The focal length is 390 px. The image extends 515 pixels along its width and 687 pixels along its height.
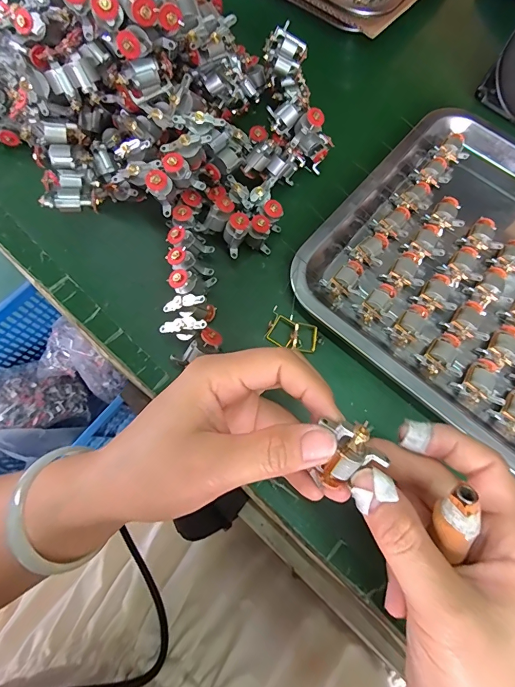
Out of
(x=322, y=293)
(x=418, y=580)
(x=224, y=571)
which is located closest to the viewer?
(x=418, y=580)

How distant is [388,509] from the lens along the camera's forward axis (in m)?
0.170

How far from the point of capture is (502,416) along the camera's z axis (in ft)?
0.864

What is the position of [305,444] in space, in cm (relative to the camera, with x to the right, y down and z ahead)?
(2.2, 4.1, 17.5)

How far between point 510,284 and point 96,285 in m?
0.329

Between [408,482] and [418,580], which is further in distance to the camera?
[408,482]

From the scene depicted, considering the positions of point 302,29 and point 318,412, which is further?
point 302,29

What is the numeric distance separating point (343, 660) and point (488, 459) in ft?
1.184

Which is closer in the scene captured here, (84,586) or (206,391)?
(206,391)

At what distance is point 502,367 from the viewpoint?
11.05 inches

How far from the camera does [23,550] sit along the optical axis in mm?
213

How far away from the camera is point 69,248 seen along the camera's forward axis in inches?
12.04

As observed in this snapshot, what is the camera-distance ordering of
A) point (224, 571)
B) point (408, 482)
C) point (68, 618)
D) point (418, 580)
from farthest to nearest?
point (224, 571), point (68, 618), point (408, 482), point (418, 580)

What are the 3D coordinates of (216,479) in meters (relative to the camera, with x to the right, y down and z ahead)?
(-0.016, 0.053, 0.173)

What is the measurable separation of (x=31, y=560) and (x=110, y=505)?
61mm

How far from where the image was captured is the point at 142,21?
196 mm

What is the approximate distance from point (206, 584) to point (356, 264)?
331 mm

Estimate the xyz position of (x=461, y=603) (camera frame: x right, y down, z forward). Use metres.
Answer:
(0.075, 0.091, 0.153)

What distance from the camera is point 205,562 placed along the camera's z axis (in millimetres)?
430

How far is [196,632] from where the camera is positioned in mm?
370

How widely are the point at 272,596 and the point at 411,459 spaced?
326 mm

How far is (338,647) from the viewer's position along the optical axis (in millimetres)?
440

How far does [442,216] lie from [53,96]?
299 millimetres
